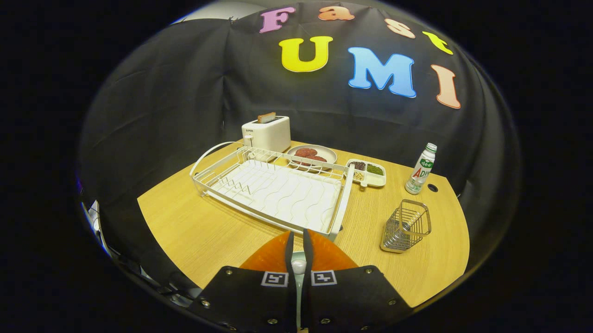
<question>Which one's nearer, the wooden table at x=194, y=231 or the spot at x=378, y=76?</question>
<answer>The wooden table at x=194, y=231</answer>
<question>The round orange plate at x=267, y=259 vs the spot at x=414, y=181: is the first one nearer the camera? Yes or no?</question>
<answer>Yes</answer>
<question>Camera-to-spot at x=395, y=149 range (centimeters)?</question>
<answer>66.4 centimeters</answer>
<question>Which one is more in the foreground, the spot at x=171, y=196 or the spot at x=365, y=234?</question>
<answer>The spot at x=365, y=234</answer>
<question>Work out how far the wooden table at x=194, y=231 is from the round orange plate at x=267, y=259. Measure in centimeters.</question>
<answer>31.0 centimeters</answer>
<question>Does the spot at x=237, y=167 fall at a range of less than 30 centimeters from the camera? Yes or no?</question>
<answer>No</answer>
